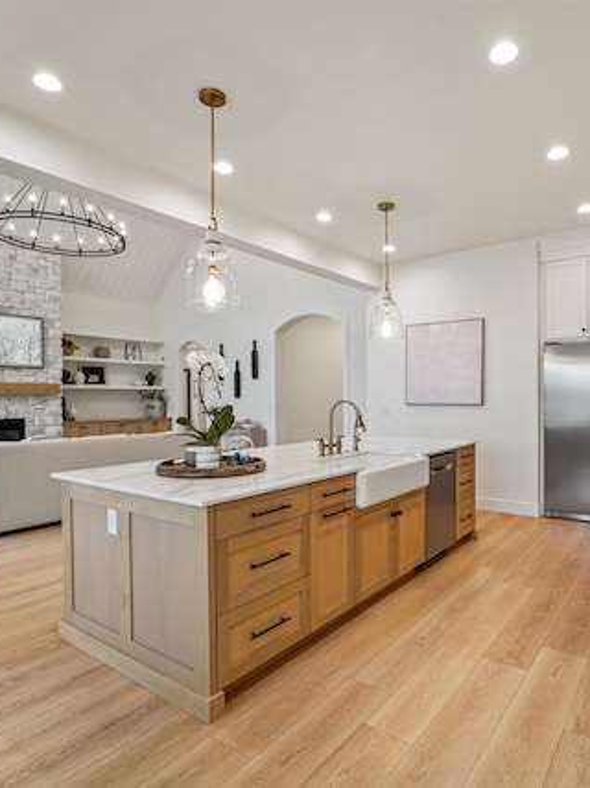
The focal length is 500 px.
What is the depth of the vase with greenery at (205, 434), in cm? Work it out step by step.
Endpoints: (205, 408), (205, 469)
Real size ≈ 30.5 cm
Apparent size = 469 − 408 = 61 px
Distance from the camera = focal length × real size ÷ apparent size = 500 × 30.5 ÷ 61 = 250.0 cm
